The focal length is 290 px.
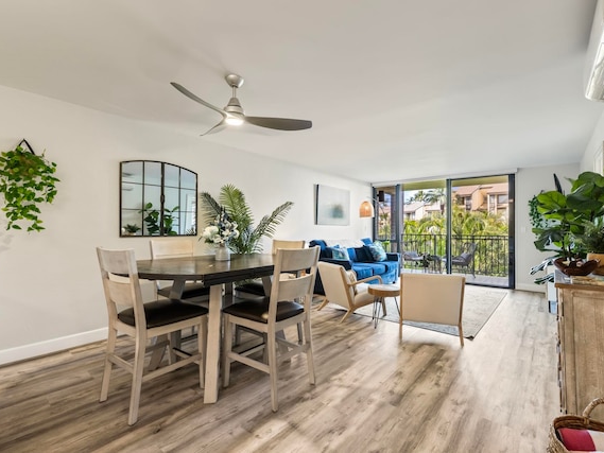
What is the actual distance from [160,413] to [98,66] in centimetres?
248

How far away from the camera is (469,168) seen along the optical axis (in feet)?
18.0

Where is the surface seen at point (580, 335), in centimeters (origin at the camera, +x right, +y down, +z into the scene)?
(144, 57, 145)

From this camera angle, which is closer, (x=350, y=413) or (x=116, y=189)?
(x=350, y=413)

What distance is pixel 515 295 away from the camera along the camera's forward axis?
4.98m

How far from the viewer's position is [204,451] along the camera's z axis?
153 centimetres

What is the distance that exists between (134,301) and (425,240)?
21.4 feet

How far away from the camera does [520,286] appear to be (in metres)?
5.39

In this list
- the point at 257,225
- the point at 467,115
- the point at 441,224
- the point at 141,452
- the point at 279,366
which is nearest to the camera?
the point at 141,452

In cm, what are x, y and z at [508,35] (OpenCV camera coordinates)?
(129, -119, 175)

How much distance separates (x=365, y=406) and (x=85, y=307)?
9.36 feet

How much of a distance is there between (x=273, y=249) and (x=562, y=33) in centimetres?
320

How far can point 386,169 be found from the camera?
18.8ft

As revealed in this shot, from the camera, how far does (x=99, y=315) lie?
311 centimetres

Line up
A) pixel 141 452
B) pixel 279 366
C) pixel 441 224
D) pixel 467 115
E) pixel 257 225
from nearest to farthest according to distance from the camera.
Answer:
pixel 141 452 → pixel 279 366 → pixel 467 115 → pixel 257 225 → pixel 441 224

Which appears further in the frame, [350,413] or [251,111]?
[251,111]

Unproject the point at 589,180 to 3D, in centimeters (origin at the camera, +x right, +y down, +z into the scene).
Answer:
(203, -32, 197)

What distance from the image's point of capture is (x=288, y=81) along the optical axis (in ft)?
7.82

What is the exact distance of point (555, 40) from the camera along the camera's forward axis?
1.77 meters

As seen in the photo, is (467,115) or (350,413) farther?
(467,115)

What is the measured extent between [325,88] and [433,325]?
291 cm

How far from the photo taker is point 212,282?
1.80m

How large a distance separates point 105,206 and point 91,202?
0.41 ft
